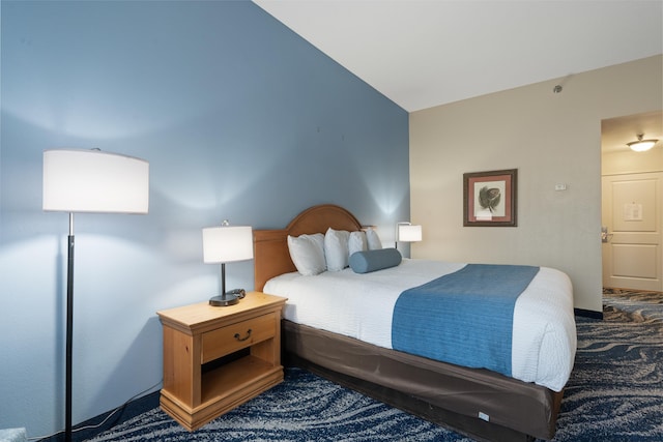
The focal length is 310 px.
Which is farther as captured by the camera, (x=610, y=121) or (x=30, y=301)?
(x=610, y=121)

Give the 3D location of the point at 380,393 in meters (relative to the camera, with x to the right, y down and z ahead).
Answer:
(0.32, 1.12, 2.02)

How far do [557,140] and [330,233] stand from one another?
325cm

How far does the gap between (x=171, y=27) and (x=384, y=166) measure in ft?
10.2

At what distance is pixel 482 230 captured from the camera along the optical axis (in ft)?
14.9

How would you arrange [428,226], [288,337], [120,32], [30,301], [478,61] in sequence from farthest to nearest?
1. [428,226]
2. [478,61]
3. [288,337]
4. [120,32]
5. [30,301]

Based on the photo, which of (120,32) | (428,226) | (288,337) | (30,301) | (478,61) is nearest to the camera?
(30,301)

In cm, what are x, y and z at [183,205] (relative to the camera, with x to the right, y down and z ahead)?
(-101, -11, 215)

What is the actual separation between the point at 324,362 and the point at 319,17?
9.49 feet

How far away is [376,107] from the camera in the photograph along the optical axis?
4.36 m

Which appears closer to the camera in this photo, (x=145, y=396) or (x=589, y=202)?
(x=145, y=396)

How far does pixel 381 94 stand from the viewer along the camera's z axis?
4.46 metres

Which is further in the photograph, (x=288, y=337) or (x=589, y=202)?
(x=589, y=202)

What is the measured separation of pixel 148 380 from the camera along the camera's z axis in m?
1.95

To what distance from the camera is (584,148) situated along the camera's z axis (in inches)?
150

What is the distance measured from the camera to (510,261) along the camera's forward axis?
432 cm

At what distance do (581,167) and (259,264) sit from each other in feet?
13.1

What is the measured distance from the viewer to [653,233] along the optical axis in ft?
16.8

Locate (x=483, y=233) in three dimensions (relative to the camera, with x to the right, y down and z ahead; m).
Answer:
(2.20, 0.18, 4.52)

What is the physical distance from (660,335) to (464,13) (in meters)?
3.71

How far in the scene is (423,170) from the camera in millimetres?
5059

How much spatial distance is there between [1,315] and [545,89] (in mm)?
5439

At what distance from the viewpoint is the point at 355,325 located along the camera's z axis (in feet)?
6.64
